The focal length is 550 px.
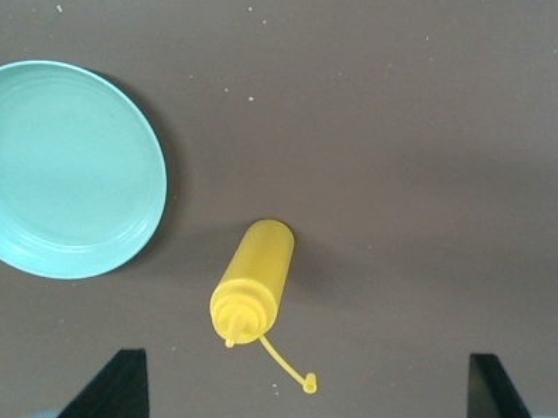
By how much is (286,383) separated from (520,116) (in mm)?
351

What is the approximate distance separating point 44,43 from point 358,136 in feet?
0.933

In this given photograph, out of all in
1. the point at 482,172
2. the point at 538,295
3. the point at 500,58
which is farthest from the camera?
the point at 538,295

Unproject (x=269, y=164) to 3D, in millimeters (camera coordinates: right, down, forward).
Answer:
(-8, -41, 501)

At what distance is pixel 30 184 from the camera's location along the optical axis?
0.532 m

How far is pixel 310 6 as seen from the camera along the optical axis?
0.452m

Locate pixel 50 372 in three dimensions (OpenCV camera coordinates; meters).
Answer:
(-0.230, 0.164, 0.602)

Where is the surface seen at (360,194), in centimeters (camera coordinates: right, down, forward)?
(7.6, -1.4, 49.9)

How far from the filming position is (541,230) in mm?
489

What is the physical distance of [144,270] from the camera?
552mm

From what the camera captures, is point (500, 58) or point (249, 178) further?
point (249, 178)

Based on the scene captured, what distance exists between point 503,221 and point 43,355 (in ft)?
1.562

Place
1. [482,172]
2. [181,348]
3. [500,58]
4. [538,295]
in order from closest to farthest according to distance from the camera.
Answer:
1. [500,58]
2. [482,172]
3. [538,295]
4. [181,348]

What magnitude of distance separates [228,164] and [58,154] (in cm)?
15.3

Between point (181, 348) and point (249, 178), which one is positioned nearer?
point (249, 178)

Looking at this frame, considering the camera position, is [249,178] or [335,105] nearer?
[335,105]

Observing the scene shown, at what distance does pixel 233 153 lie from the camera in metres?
0.503

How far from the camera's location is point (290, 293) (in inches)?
21.32

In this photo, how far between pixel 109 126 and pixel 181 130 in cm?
6.3

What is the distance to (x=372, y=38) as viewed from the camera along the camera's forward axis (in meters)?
0.454

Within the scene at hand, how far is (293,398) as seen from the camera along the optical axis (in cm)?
58.1

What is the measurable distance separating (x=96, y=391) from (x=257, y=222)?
382 millimetres

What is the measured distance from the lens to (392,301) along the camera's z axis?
53.0 centimetres
